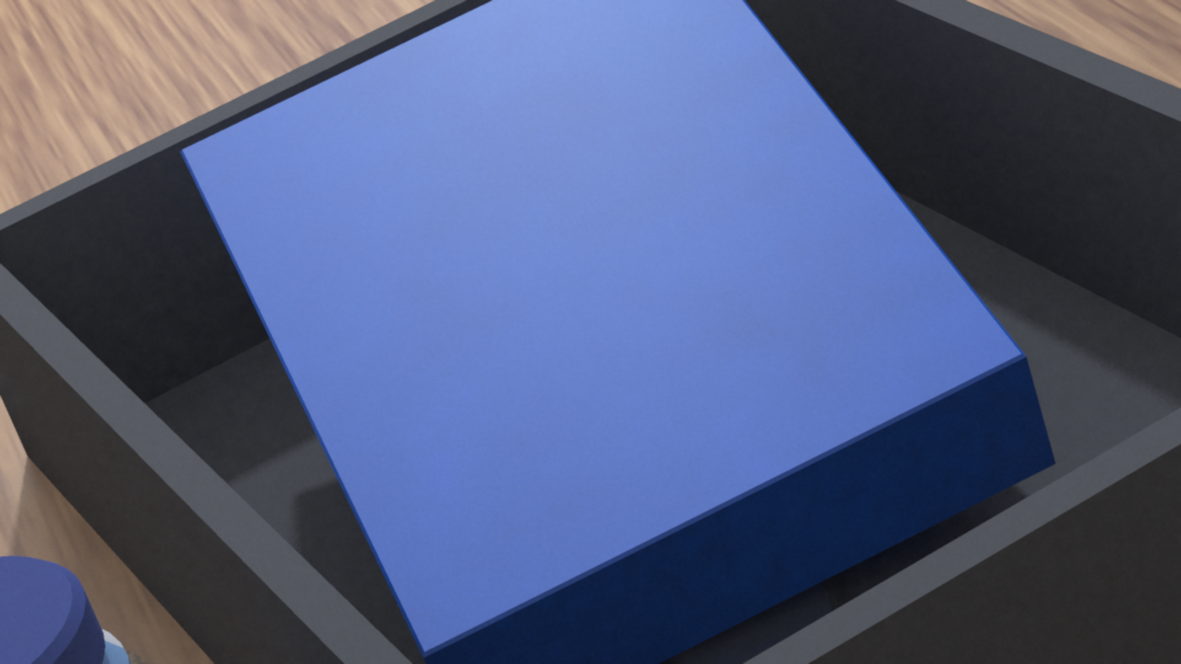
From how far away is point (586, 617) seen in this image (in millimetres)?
724

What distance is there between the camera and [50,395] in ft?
2.793

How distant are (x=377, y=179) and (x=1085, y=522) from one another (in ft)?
0.873

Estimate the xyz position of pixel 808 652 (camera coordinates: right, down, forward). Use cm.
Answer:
(4.3, 6.4, 62.3)

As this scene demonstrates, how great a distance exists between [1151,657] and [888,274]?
0.134 metres

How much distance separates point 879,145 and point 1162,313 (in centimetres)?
13.3

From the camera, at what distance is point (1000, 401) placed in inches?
28.79

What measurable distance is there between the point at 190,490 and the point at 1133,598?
0.229 meters

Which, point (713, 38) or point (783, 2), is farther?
point (783, 2)

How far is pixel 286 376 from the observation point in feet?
3.080

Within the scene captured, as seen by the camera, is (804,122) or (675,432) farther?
(804,122)

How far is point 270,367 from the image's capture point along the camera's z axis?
0.946m

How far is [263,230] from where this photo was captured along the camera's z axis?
839 mm

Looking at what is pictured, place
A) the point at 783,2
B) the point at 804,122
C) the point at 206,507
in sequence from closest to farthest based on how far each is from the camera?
the point at 206,507 < the point at 804,122 < the point at 783,2

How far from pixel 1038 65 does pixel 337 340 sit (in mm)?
195

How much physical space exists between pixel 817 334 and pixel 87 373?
0.646 feet

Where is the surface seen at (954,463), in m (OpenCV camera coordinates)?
(0.086, 0.031, 0.738)

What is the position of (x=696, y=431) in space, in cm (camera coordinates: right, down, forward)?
(2.5, 2.3, 73.8)

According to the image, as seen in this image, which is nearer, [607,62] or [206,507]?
[206,507]

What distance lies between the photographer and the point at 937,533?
773mm

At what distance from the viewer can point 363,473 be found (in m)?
0.761

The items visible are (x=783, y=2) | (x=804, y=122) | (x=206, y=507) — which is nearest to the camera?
(x=206, y=507)

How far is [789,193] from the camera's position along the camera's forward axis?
789 mm
